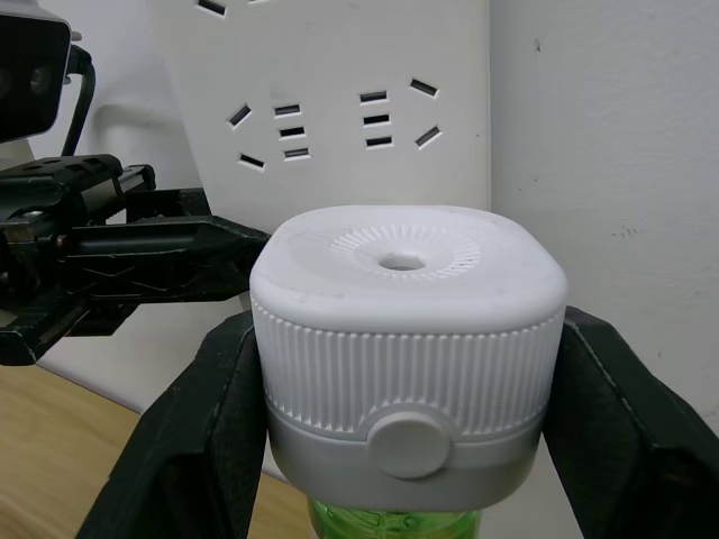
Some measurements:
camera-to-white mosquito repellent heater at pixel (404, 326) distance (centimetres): 6.4
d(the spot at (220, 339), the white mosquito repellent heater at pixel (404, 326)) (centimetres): 3.4
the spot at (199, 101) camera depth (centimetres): 11.5
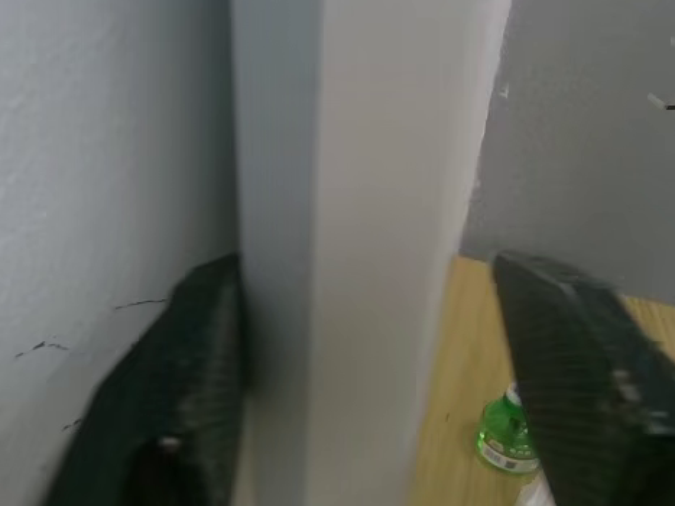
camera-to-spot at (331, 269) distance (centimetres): 7.3
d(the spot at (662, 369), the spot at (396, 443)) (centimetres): 4.0
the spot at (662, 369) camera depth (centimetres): 6.7
